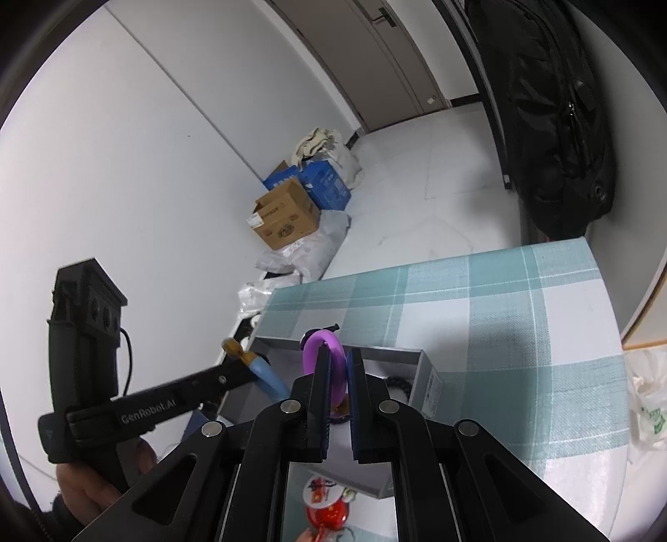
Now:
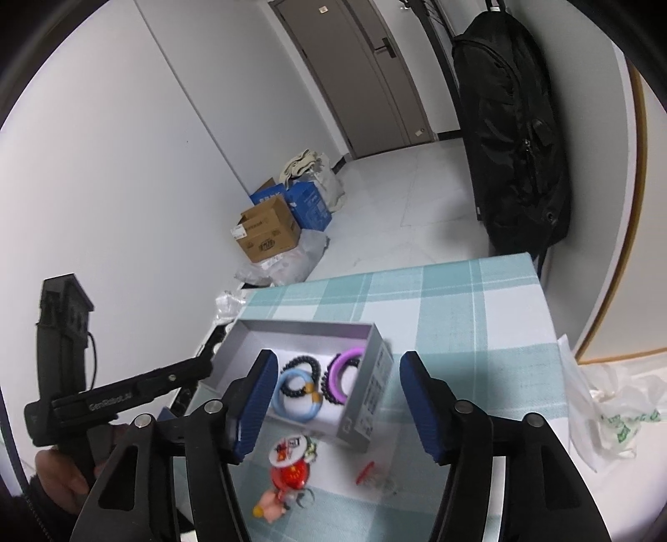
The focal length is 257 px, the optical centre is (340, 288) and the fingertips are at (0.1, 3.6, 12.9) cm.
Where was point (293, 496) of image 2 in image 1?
[331, 539]
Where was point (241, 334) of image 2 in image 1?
[262, 349]
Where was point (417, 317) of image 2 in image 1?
[467, 322]
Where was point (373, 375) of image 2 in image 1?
[424, 408]
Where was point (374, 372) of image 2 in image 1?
[424, 404]
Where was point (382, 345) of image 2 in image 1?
[431, 372]
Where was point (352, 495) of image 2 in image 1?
[398, 535]
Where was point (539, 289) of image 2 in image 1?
[602, 285]
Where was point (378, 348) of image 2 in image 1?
[428, 377]
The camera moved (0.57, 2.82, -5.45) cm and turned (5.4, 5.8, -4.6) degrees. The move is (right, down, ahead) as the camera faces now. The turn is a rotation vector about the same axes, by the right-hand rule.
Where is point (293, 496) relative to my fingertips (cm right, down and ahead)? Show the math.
Same point in image 1: (331, 539)
Lens distortion: too large to triangulate
Estimated depth ≈ 16.0 cm
Right of the camera ≈ -3.9 cm
Down from the camera ≈ 17.4 cm
From the fingertips = (right, down, depth) - fingertips = (-3.9, 17.4, 16.0) - (0.1, 3.6, 12.9) = (-4.0, 13.8, 3.1) cm
Between the fingers? no
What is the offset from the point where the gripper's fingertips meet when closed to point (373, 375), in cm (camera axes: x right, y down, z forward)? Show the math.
Same point in image 1: (424, 408)
Lens distortion: too large to triangulate
Estimated depth ≈ 20.1 cm
Right of the camera ≈ 2.8 cm
Down from the camera ≈ 7.1 cm
From the fingertips = (right, down, depth) - fingertips = (2.8, 7.1, 20.1) - (0.1, 3.6, 12.9) = (2.7, 3.5, 7.2) cm
Between the fingers? no
